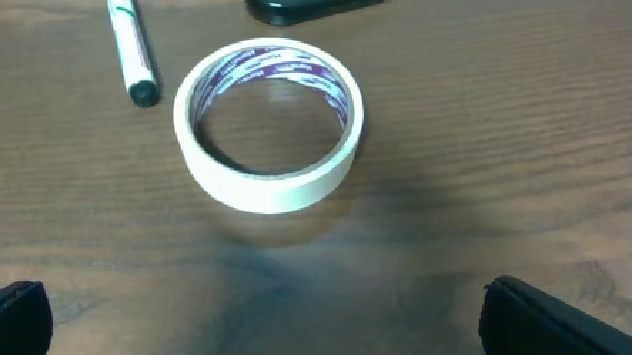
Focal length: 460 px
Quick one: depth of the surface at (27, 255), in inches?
roughly 7.7in
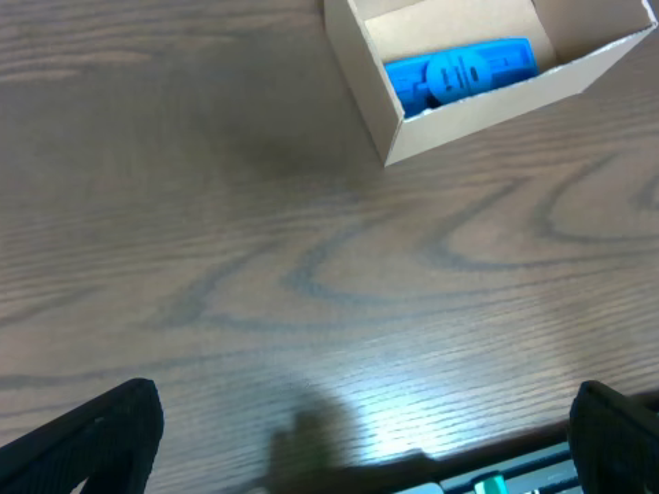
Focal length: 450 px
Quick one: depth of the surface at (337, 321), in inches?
roughly 14.0in
